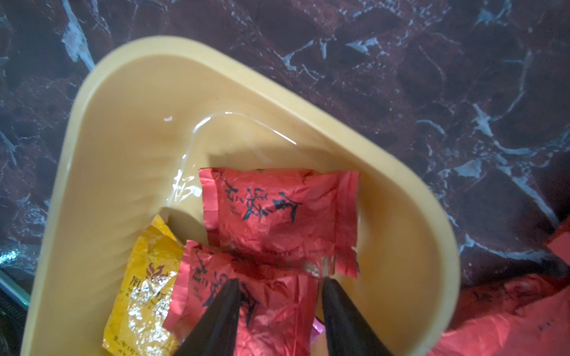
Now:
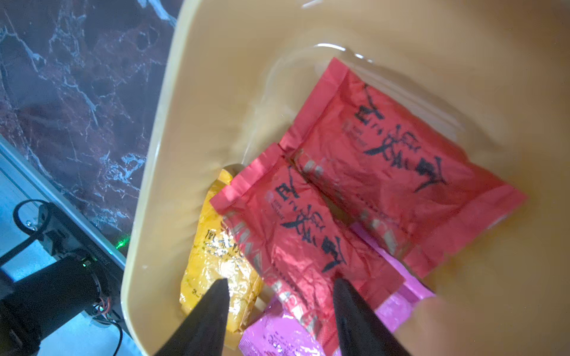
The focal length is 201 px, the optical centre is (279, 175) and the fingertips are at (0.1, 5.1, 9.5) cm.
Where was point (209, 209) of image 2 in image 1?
[137, 256]
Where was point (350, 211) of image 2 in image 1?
[257, 262]
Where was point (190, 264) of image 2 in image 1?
[115, 310]
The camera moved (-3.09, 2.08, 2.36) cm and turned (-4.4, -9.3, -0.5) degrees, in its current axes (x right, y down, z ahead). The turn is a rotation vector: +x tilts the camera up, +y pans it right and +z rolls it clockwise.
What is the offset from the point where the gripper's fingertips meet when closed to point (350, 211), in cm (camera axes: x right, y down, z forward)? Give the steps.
In image 1: (257, 262)
Lens distortion: small
Corrected for the turn = (257, 262) rotated by (4.4, 9.3, 0.5) degrees = (289, 244)
Parallax in x = 289 − 350 = -61 px
Pixels from centre = 289 − 279 = 10 px
Depth = (focal length × move right − pixels from centre × move ahead) / parallax = (201 × (-3.09) − 10 × 2.36) / (-61) = (-621.09 − 23.6) / (-61) = -644.69 / (-61) = 10.6 cm
Right of the camera = (x − centre x) × depth / focal length = (350 − 279) × 10.6 / 201 = 3.7 cm
Down from the camera = (y − centre y) × depth / focal length = (211 − 175) × 10.6 / 201 = 1.9 cm
Offset = (right, down, depth) − fingertips = (3.7, 1.9, 10.6) − (0.1, 5.1, 9.5) = (3.6, -3.2, 1.1) cm
If I closed now, would that point be between the fingertips? no
